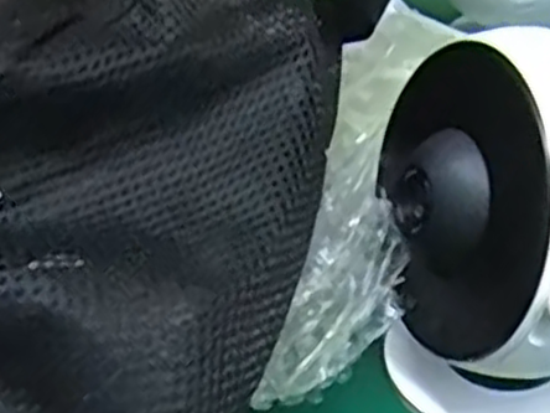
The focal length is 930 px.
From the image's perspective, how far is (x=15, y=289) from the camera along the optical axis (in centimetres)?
26.0

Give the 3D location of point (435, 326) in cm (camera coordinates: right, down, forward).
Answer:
(5.1, 3.8, 29.0)

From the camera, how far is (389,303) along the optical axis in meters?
0.300

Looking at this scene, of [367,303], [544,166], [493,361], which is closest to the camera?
[544,166]

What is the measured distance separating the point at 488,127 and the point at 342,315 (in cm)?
7.9

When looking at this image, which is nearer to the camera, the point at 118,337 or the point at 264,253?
the point at 118,337

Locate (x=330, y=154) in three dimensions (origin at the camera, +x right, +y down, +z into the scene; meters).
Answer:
(0.020, -0.019, 0.330)

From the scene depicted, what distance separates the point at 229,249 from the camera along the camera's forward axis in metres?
0.298

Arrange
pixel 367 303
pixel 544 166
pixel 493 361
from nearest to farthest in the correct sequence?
pixel 544 166 → pixel 493 361 → pixel 367 303

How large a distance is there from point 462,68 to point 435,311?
0.076 meters

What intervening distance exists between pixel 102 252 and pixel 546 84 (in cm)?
13.8

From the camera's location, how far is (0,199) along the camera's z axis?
0.881 ft

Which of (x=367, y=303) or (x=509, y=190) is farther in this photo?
(x=367, y=303)

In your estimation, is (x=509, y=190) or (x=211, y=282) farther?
(x=211, y=282)

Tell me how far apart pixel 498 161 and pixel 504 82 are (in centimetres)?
2.3

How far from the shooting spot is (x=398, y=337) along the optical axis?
0.339m

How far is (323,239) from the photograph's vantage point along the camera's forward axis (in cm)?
32.0

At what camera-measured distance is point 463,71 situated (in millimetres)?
281

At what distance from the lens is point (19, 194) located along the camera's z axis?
272 millimetres

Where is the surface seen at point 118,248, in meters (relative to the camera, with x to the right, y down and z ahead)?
(-0.047, 0.013, 0.284)

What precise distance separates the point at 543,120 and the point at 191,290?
11.7 cm

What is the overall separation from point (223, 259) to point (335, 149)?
0.210 feet

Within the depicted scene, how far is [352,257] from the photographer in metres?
0.313
